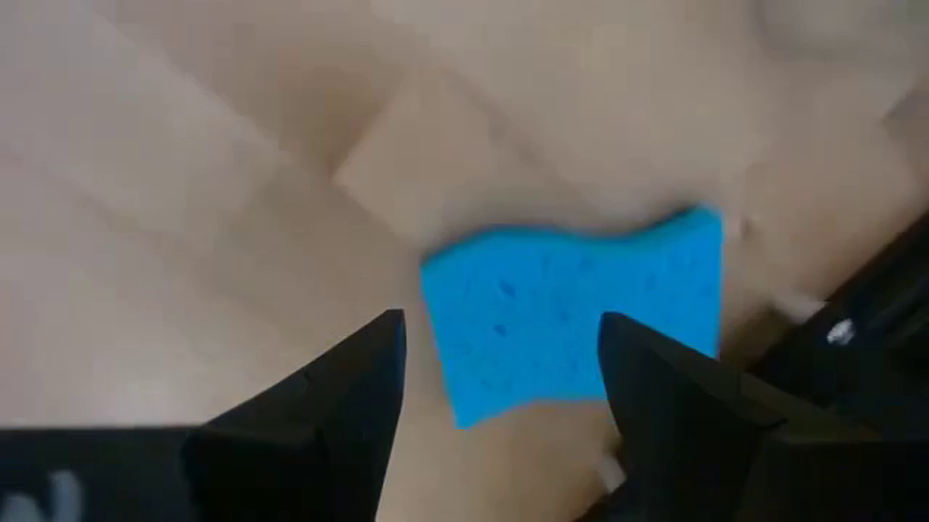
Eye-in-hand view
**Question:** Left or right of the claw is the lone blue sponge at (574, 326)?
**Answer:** I'd say right.

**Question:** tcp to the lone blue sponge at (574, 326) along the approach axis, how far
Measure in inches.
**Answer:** Estimated 1.5in.

